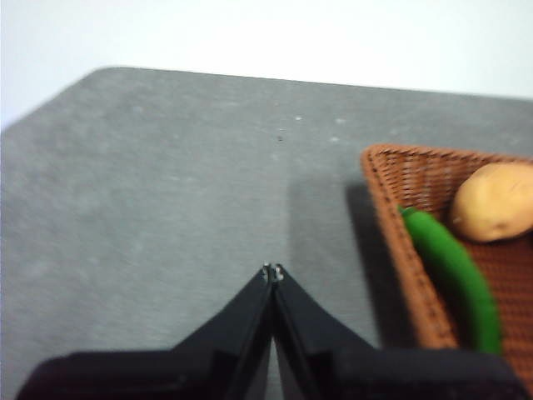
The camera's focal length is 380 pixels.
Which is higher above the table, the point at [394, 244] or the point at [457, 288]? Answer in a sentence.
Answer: Of the point at [394, 244] and the point at [457, 288], the point at [394, 244] is higher.
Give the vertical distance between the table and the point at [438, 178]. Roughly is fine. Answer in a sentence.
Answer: Relative to the table, the height of the point at [438, 178] is 35 mm.
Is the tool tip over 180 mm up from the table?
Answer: No
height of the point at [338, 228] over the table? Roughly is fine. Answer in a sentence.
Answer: Relative to the table, the height of the point at [338, 228] is 0 mm.
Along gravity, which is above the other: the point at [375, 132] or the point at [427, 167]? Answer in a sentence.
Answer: The one that's higher is the point at [427, 167].
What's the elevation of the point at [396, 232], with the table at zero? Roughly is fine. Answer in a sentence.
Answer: Measured up from the table, the point at [396, 232] is at 61 mm.
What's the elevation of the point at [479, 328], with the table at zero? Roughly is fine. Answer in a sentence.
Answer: Relative to the table, the height of the point at [479, 328] is 24 mm.
